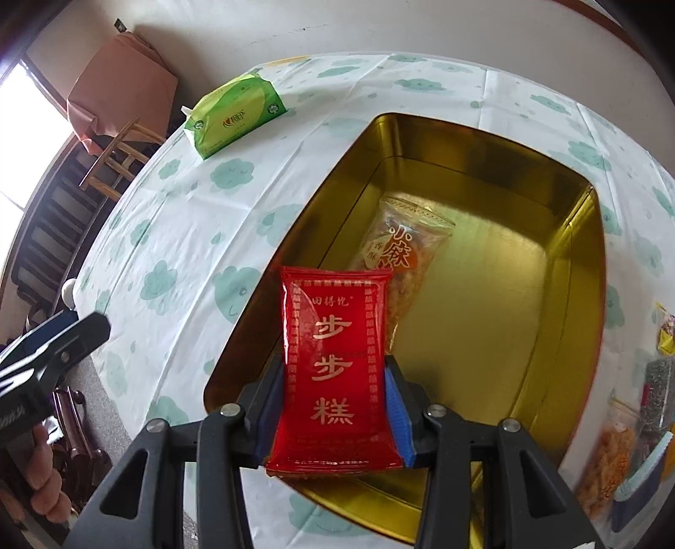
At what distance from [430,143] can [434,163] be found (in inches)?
0.77

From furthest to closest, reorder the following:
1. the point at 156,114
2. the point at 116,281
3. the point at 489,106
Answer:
the point at 156,114
the point at 116,281
the point at 489,106

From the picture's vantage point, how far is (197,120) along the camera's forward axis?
257 mm

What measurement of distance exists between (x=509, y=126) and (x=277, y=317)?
0.977ft

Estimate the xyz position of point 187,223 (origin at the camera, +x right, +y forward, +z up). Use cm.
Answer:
(-16.2, 25.1, 7.6)

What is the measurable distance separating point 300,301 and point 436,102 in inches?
11.10

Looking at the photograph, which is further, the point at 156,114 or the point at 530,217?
the point at 156,114

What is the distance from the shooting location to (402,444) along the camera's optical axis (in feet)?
0.24

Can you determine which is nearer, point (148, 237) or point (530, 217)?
point (530, 217)

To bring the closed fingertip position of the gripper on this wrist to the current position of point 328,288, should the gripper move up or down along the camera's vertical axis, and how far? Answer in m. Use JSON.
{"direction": "up", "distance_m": 0.038}

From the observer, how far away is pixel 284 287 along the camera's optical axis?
12.4cm

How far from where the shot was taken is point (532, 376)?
11.7 centimetres

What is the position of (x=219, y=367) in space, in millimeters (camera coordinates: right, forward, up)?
(-60, 123, -40)

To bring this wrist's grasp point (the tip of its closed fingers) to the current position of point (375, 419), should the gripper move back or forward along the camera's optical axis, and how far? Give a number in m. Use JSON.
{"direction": "back", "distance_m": 0.030}

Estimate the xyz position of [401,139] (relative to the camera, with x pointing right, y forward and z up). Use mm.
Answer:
(55, 175, 120)

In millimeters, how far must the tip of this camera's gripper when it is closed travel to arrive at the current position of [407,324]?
53

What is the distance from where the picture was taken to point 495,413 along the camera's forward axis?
11.8 centimetres

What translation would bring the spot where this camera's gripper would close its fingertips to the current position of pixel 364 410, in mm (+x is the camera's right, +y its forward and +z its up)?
(13, -28, -14)

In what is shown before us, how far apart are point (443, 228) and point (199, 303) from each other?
7.90 inches

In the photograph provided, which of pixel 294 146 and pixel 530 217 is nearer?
pixel 530 217

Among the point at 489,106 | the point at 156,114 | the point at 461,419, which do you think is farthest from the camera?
the point at 156,114

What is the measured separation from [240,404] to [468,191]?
20.3 centimetres

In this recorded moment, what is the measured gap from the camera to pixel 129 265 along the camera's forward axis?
26.5 cm

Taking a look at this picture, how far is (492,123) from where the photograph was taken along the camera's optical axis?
7.62 inches

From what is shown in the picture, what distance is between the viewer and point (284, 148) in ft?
0.82

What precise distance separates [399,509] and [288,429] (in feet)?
0.27

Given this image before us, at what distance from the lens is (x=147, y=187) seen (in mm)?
336
